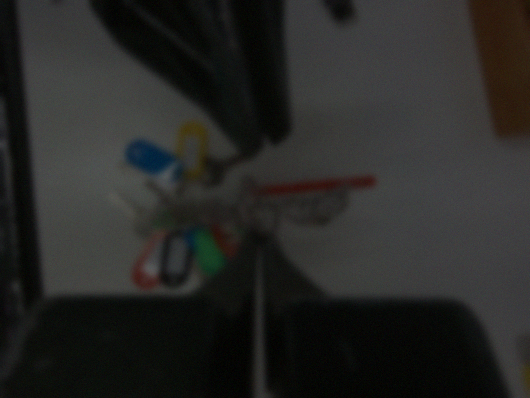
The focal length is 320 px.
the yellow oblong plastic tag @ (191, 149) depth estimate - 26.5 cm
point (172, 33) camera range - 11.5 cm
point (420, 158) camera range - 29.5 cm
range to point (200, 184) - 26.3 cm
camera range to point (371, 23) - 30.3 cm
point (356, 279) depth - 27.4 cm
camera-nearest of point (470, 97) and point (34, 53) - point (34, 53)
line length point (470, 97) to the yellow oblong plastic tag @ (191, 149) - 27.0 cm
